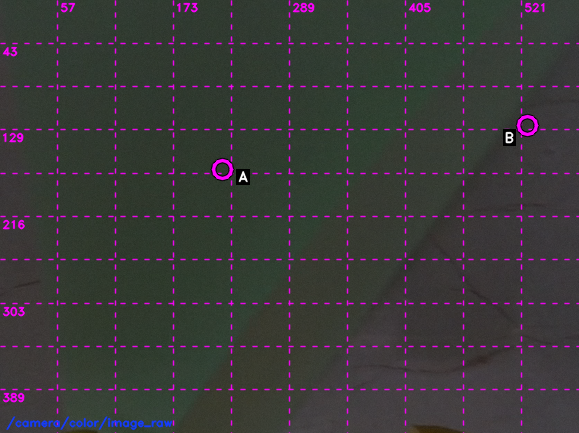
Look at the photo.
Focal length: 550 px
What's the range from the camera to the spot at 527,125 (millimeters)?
Approximately 91 mm.

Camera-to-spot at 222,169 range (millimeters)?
Approximately 98 mm.

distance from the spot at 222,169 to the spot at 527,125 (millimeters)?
Approximately 51 mm.

